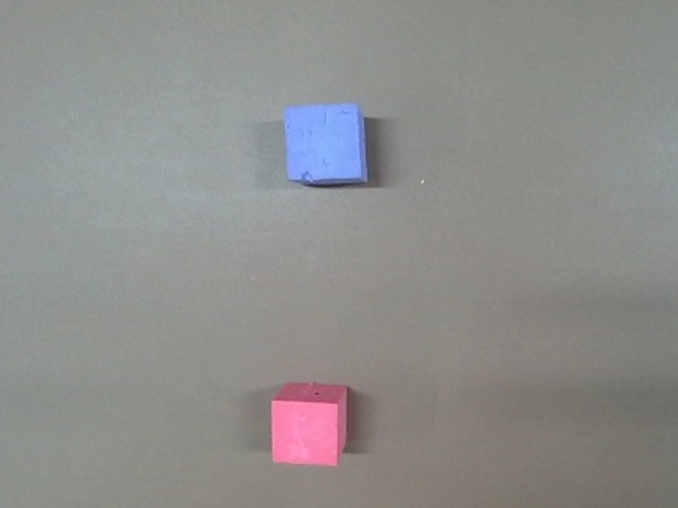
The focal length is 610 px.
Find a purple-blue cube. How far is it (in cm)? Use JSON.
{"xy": [325, 133], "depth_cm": 49.8}
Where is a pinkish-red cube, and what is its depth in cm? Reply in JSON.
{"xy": [308, 409], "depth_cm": 54.5}
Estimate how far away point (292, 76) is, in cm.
54.6
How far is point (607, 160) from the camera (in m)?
0.551
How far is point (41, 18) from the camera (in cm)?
54.4
